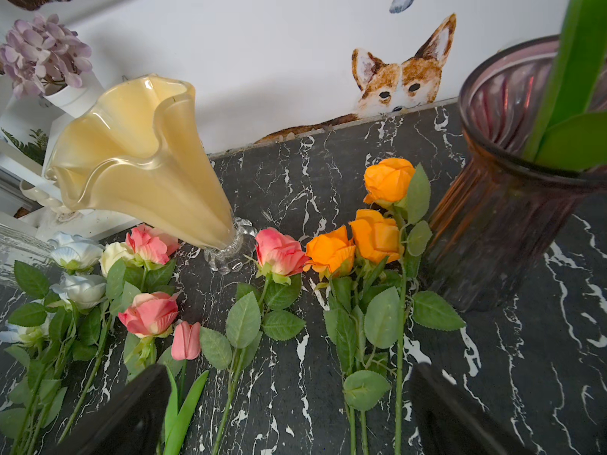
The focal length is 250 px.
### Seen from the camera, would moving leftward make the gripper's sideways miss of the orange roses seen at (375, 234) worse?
Yes

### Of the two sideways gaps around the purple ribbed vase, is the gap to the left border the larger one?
Yes

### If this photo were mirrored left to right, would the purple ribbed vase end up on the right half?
No

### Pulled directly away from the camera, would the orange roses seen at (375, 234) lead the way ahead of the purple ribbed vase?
Yes

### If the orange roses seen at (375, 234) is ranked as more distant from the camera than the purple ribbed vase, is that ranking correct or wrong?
Correct

